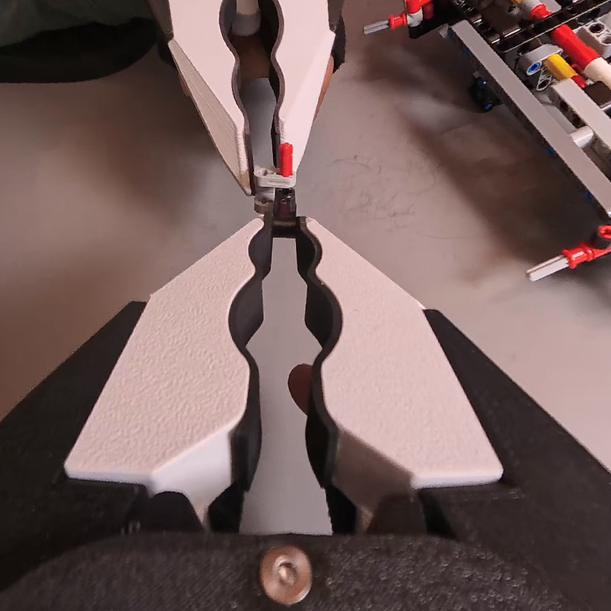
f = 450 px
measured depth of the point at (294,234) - 15 centimeters.
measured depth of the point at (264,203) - 16 centimeters.
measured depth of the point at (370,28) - 23 centimeters.
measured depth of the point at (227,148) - 16 centimeters.
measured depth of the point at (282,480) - 17 centimeters.
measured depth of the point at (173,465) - 7 centimeters.
